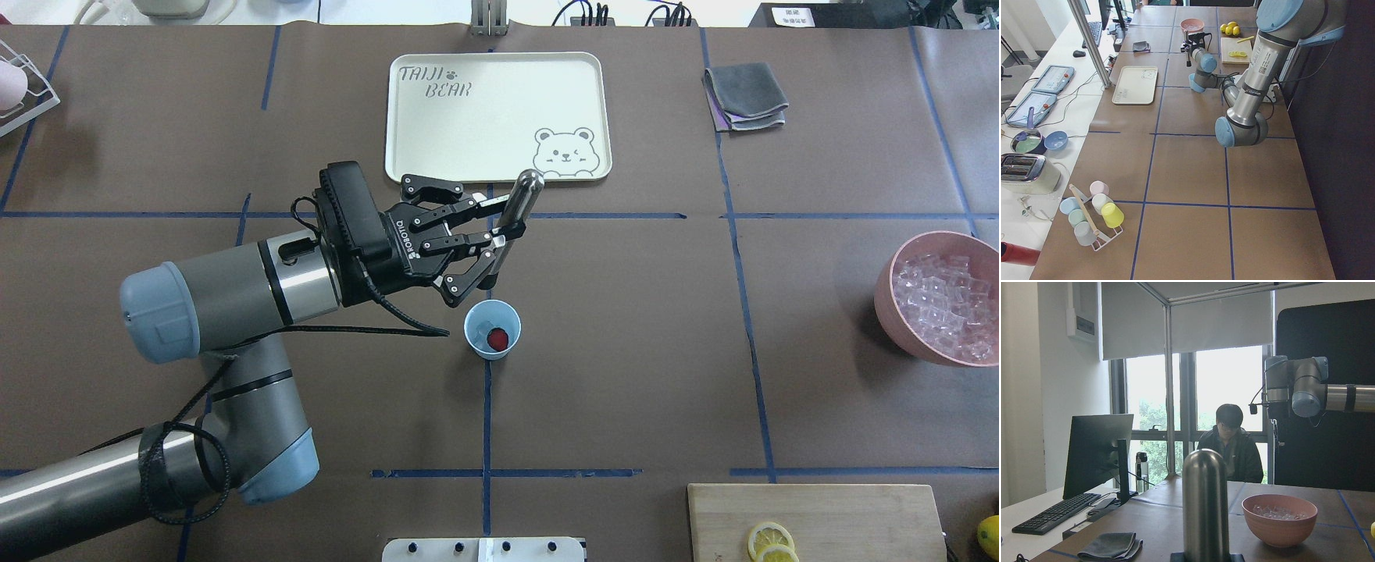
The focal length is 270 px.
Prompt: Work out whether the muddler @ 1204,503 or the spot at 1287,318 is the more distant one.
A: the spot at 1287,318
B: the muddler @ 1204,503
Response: A

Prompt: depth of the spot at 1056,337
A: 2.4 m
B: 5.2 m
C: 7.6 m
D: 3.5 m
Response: A

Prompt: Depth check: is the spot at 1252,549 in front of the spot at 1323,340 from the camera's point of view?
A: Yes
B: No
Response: A

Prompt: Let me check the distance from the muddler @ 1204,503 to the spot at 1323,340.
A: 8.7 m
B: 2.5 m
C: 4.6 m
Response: B

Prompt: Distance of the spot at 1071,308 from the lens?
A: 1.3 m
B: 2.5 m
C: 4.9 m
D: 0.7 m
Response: B

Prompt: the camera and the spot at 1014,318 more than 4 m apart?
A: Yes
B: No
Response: B

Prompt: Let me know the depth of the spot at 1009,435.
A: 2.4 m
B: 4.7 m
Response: A

